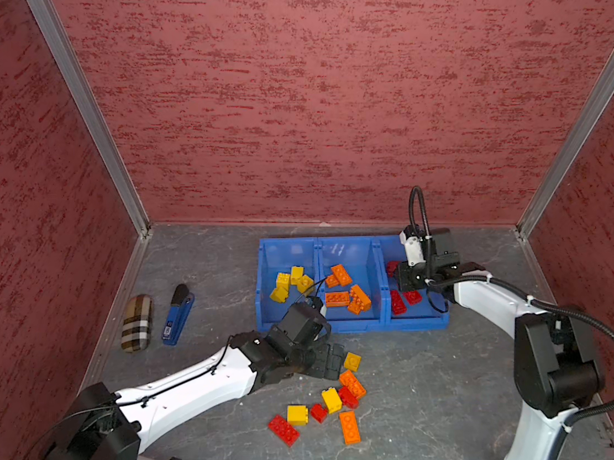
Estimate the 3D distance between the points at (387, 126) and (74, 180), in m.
0.763
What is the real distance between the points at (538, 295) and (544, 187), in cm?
30.6
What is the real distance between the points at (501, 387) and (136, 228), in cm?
111.7
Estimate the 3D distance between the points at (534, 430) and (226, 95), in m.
0.907
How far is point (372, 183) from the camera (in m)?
1.146
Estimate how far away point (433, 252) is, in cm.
78.5
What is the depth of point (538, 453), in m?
0.590
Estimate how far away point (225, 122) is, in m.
0.996
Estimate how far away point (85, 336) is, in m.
0.990
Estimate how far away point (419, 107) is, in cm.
95.7
